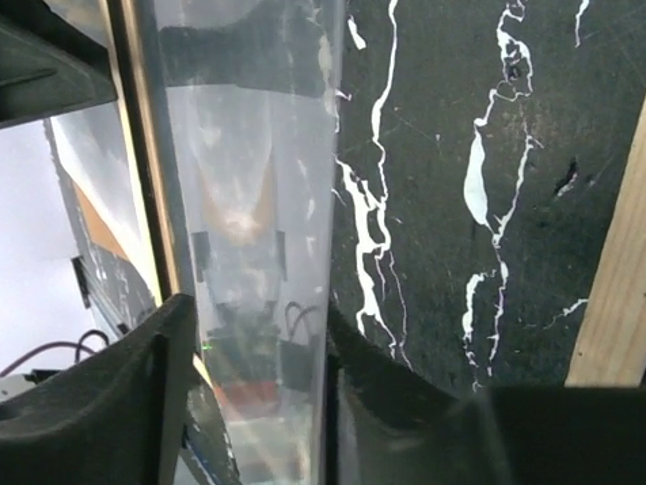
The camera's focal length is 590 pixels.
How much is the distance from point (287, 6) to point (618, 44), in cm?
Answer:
About 12.7cm.
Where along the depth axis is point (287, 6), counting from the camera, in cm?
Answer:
I'd say 21.8cm.
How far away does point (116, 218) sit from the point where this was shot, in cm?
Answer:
It's roughly 55.6cm from the lens.
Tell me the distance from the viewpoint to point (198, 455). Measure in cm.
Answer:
61.3cm.
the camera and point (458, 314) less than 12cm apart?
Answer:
No.
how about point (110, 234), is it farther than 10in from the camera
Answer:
Yes.
